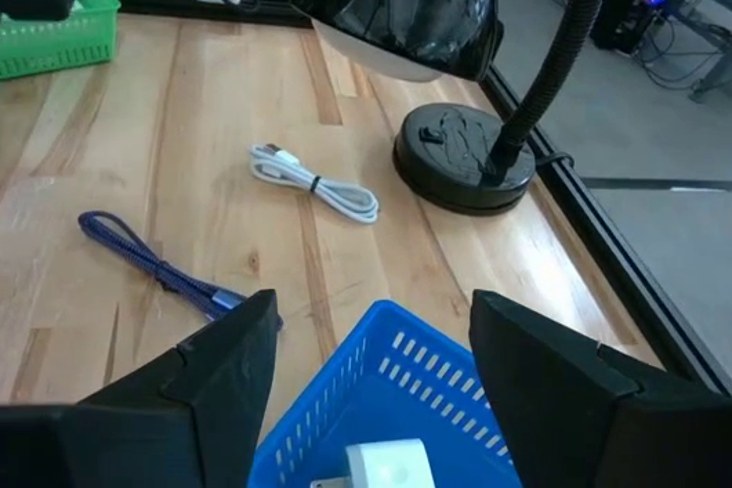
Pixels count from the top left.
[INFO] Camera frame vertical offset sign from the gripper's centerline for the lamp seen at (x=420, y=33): up
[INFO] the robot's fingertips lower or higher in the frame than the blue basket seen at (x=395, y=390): higher
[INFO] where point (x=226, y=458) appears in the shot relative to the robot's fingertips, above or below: below
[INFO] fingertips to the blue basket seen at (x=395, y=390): 2 cm to the right, 12 cm down, 12 cm forward
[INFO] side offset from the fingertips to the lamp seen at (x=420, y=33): 3 cm to the right
